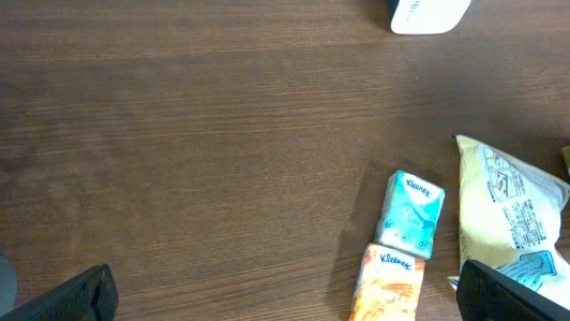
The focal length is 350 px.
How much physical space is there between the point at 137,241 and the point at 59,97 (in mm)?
180

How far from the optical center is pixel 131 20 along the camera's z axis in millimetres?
410

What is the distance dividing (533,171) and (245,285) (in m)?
0.309

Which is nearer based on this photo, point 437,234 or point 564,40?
point 437,234

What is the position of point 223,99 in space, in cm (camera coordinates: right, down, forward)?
(-6.8, -6.8, 38.7)

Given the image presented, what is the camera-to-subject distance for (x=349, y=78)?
0.412m

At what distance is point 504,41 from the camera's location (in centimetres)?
45.8

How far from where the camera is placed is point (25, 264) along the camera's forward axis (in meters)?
0.312

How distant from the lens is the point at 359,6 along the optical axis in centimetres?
45.2

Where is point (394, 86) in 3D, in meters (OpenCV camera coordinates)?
(0.132, -0.089, 0.415)

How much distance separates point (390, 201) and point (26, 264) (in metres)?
0.339

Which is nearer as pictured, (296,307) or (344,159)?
(296,307)

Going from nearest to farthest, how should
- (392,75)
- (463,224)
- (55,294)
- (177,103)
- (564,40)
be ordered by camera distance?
(55,294)
(463,224)
(177,103)
(392,75)
(564,40)

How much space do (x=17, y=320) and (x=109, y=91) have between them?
0.358 metres

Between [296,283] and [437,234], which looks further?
[437,234]

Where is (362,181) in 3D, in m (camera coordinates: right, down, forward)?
(0.083, 0.023, 0.369)

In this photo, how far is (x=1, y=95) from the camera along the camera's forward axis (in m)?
0.364

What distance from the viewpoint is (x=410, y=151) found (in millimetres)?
387

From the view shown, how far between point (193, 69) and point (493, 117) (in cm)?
36.0

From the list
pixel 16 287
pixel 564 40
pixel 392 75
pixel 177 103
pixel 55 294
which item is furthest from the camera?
pixel 564 40

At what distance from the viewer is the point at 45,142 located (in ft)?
1.154

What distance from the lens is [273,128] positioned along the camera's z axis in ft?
1.249

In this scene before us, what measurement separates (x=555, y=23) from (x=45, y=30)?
26.06 inches
